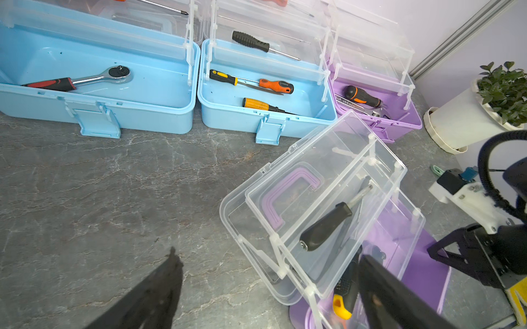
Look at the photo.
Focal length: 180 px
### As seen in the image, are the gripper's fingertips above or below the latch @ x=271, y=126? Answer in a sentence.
The gripper's fingertips appear below the latch @ x=271, y=126 in the image.

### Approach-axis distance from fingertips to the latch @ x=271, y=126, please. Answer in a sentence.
The forward offset of the latch @ x=271, y=126 from the gripper's fingertips along the gripper's axis is 10.6 inches.

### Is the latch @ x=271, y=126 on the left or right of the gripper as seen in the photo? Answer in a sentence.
Relative to the gripper, the latch @ x=271, y=126 is on the right.

